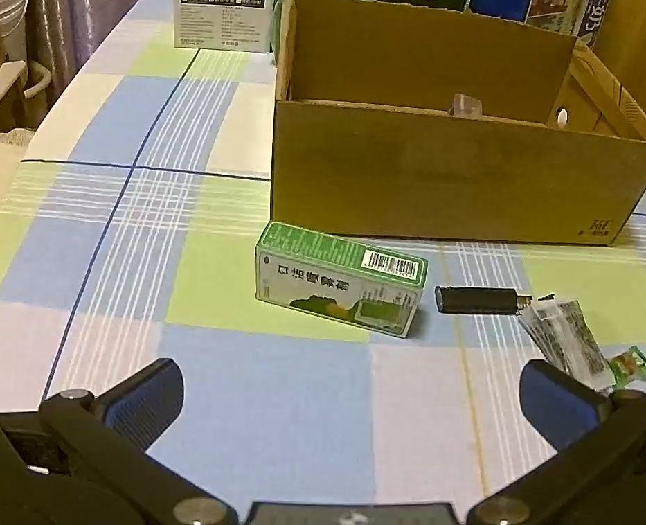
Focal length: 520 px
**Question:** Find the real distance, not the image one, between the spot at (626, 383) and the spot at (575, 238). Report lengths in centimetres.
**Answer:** approximately 15.7 cm

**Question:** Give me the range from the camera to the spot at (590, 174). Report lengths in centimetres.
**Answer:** approximately 38.6 cm

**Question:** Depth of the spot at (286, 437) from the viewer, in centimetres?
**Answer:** approximately 31.1 cm

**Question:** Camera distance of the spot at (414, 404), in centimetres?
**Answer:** approximately 33.5 cm

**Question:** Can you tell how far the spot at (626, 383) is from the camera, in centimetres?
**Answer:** approximately 34.8 cm

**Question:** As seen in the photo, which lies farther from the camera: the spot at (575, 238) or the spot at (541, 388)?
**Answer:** the spot at (575, 238)

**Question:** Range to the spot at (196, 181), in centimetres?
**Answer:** approximately 46.4 cm

